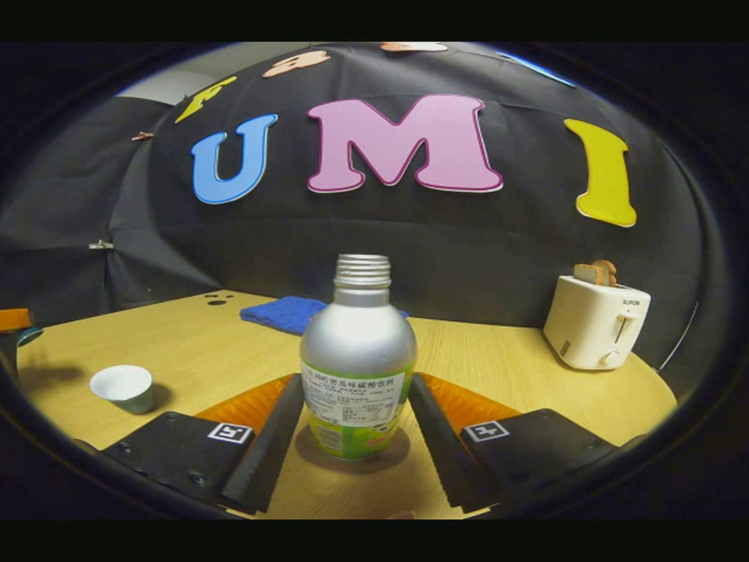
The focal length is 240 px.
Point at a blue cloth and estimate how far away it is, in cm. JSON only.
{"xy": [281, 312], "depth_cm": 44.0}
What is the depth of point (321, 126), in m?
0.361
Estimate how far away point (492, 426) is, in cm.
6.7
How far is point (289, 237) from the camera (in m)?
0.518
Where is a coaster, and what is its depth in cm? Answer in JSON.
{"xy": [393, 454], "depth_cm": 14.8}
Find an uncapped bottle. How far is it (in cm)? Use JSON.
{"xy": [359, 367], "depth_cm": 10.5}
